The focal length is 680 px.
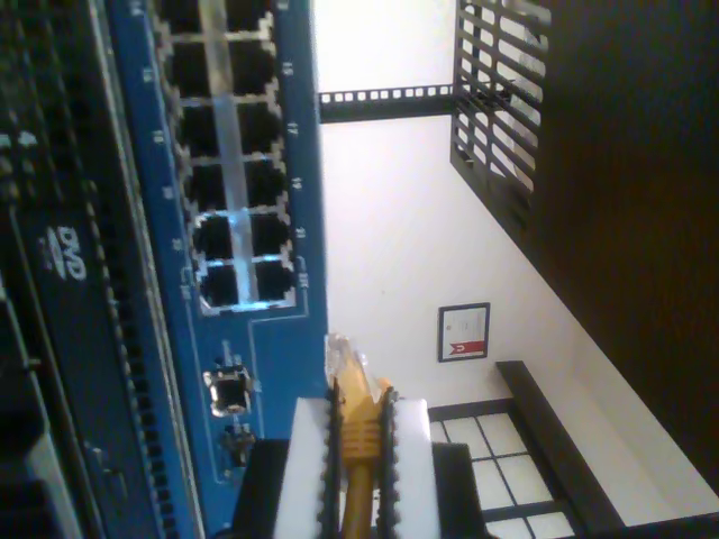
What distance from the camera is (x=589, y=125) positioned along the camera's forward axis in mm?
347

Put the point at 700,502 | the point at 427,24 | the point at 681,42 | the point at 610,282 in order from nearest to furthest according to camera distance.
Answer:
the point at 681,42 < the point at 610,282 < the point at 427,24 < the point at 700,502

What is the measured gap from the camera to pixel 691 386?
27.9cm

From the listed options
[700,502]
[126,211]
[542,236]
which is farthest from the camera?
[700,502]

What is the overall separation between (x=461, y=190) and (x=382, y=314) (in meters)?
0.681

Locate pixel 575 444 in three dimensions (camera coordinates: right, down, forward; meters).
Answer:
(0.936, 0.799, 3.101)

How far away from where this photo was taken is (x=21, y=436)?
0.582 feet

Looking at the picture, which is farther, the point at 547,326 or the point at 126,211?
the point at 547,326

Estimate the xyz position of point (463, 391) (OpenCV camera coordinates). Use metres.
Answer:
(0.485, 0.632, 3.477)

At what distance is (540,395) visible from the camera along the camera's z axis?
127.73 inches

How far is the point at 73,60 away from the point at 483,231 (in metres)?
2.922

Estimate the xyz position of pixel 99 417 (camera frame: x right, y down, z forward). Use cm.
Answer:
(-7.1, 4.0, 18.3)

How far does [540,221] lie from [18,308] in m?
0.325

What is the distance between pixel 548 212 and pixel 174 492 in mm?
284

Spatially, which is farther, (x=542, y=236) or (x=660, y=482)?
(x=660, y=482)

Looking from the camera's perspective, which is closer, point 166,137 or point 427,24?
point 166,137

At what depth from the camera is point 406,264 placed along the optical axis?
2995 mm

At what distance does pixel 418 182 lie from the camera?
2.782 meters

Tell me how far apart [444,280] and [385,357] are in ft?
1.583

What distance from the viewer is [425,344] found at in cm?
327.9

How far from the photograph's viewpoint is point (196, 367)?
0.633ft

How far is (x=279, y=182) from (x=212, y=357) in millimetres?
55

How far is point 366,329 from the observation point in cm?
313.8
